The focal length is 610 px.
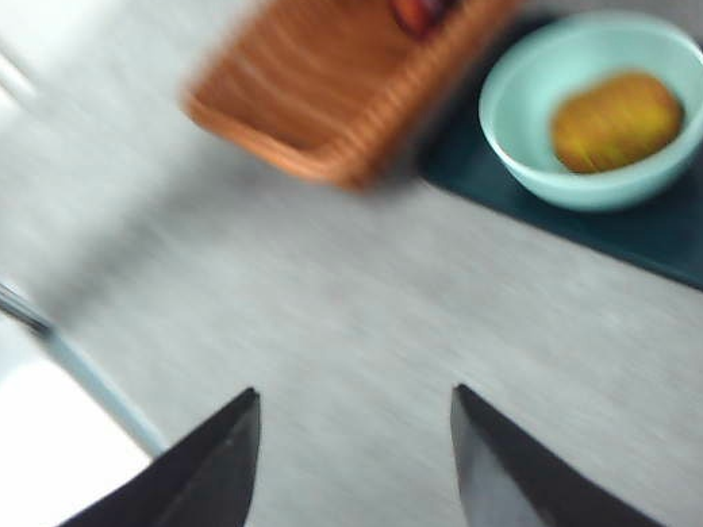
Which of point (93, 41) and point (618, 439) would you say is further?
point (93, 41)

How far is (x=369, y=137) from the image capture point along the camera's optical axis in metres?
0.388

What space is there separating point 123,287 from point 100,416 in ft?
0.346

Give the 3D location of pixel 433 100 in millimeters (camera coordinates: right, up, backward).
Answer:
(61, 121, -453)

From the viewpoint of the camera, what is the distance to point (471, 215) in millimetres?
402

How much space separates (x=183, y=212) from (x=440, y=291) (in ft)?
0.789

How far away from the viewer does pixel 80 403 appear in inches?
17.52

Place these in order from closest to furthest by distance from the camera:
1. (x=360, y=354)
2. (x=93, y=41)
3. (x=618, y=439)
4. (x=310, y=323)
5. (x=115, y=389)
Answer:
(x=618, y=439) → (x=360, y=354) → (x=310, y=323) → (x=115, y=389) → (x=93, y=41)

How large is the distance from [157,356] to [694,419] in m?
0.337

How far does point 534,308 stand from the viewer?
35.3 centimetres

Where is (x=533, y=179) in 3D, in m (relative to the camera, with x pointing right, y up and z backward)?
(0.099, 0.046, -0.332)

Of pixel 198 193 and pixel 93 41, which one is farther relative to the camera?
pixel 93 41

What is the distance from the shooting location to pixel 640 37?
13.92 inches

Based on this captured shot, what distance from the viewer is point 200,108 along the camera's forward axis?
0.462 m

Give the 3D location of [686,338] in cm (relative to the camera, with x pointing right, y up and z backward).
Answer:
(17.2, -3.9, -31.5)

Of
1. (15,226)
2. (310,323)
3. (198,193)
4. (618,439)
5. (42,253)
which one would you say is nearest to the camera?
(618,439)

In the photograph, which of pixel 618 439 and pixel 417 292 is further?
pixel 417 292

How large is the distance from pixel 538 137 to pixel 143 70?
0.439m

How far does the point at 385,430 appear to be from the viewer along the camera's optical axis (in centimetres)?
34.9

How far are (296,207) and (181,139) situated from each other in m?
0.165

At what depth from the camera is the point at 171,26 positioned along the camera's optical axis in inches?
26.30

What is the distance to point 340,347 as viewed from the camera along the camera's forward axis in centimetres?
38.8

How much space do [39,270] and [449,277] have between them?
36.9cm
